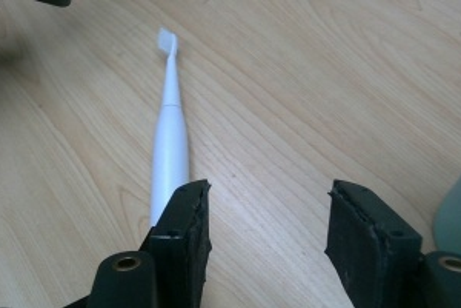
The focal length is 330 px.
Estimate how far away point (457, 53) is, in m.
0.255
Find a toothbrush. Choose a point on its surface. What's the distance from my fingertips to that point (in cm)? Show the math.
Where the fingertips would meet: at (268, 210), depth ~ 11.2 cm
Toothbrush: at (171, 139), depth ~ 22.5 cm
Forward = object depth - fingertip depth = 22.5 - 11.2 = 11.3 cm
Right of the fingertips ~ -5.6 cm
Down from the fingertips ~ -3.9 cm
Distance = sqrt(forward**2 + right**2 + down**2) = sqrt(11.3**2 + (-5.6)**2 + (-3.9)**2) = 13.2 cm
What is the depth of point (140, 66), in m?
0.282
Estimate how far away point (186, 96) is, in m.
0.264
